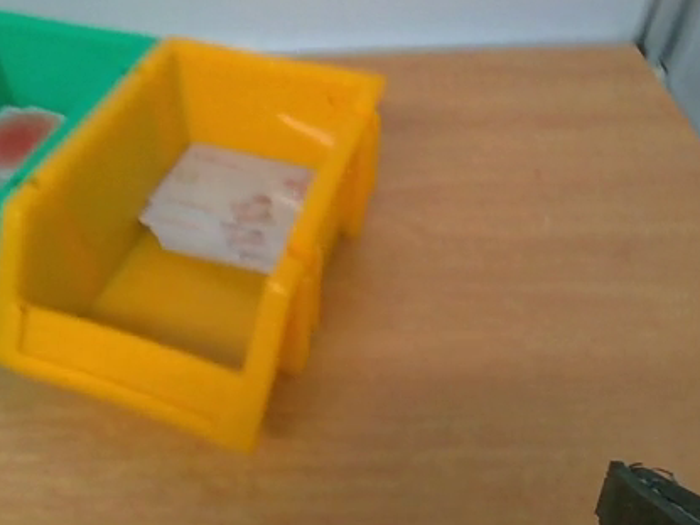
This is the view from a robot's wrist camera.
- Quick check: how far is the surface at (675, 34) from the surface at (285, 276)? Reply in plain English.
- About 41.3 centimeters, straight-line.
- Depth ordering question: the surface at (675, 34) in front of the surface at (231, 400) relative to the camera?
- Nope
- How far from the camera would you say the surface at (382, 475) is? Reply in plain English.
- That's 26.4 centimeters.
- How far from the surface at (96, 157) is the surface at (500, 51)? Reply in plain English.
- approx 31.5 centimeters
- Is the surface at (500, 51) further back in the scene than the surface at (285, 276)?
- Yep
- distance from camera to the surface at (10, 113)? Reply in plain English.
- 37.7 centimeters.
